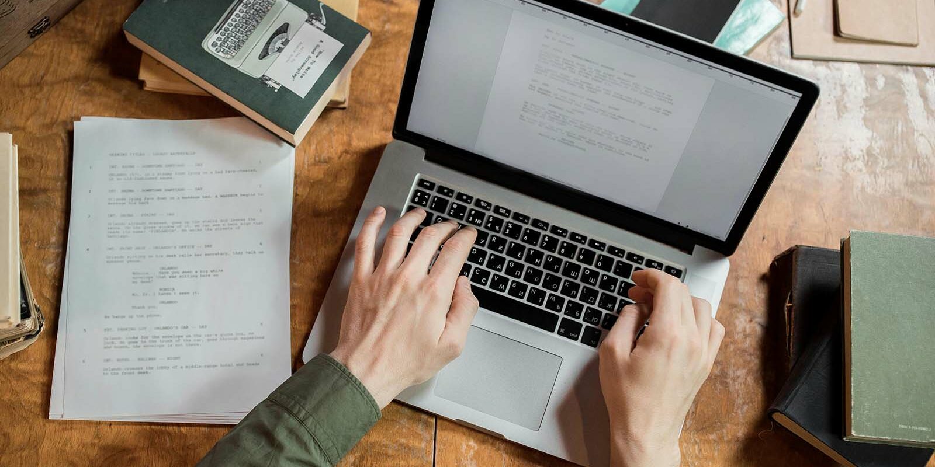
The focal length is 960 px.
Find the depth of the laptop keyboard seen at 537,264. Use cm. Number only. 94.1
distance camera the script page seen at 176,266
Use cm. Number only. 96.2
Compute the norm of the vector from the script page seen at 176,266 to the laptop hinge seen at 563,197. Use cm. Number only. 39.2
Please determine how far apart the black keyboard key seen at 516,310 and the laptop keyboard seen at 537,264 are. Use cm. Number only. 4.9
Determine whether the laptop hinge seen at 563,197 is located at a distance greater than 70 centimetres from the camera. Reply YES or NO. YES
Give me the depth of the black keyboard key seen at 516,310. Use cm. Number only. 93.4
